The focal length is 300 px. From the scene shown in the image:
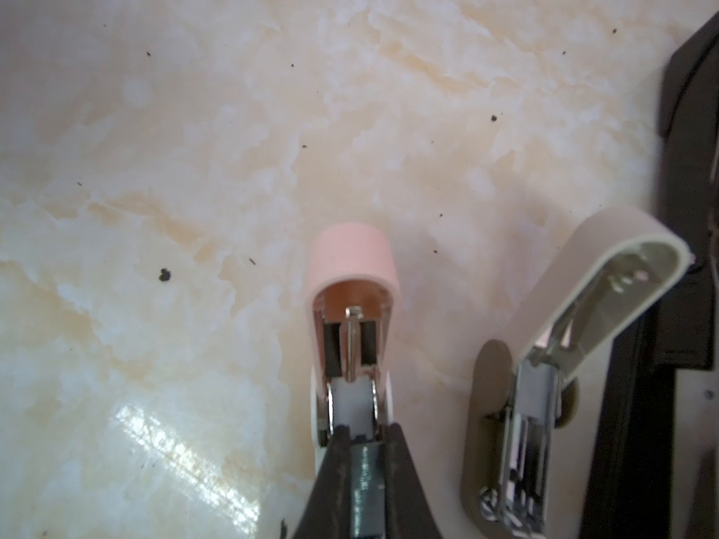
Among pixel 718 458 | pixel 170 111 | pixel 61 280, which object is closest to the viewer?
pixel 718 458

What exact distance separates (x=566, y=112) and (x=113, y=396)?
0.812ft

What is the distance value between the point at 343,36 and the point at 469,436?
0.194 m

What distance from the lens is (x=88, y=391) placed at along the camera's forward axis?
11.7 cm

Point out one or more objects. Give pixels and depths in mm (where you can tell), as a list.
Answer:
- pink stapler (352,279)
- staples (365,495): 83 mm

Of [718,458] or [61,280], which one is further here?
[61,280]

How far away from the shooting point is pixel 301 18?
0.166 m

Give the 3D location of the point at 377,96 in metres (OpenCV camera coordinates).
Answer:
(0.010, -0.084, 0.157)

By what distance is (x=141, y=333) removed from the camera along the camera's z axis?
12.3 centimetres

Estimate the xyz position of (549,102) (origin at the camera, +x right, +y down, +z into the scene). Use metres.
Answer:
(0.105, -0.086, 0.164)

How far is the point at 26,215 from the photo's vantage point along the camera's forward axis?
5.14 inches

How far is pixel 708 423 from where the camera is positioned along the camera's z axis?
10.3 cm

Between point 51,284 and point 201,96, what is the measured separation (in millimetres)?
101

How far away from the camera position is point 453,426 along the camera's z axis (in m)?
0.123

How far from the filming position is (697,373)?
0.359 feet

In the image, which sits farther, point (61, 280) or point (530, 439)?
point (61, 280)

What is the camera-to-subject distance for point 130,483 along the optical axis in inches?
4.35

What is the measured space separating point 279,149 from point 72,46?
0.115m
